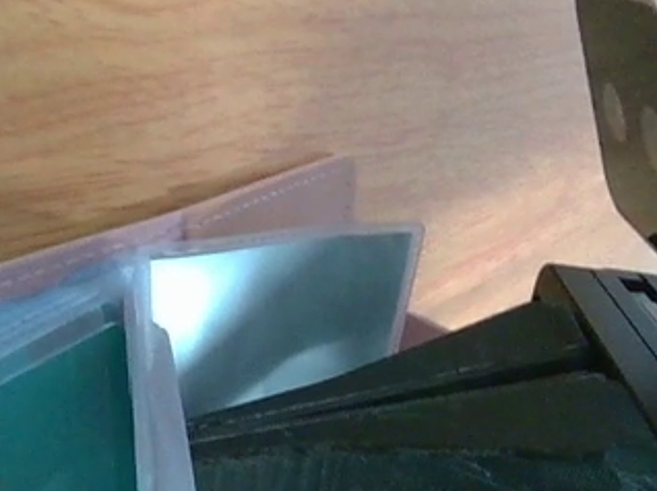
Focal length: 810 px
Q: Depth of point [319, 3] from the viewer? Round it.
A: about 16 centimeters
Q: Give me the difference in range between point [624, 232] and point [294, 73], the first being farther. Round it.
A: about 30 centimeters
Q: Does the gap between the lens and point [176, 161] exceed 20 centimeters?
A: no
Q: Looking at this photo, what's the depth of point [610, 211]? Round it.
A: about 42 centimeters
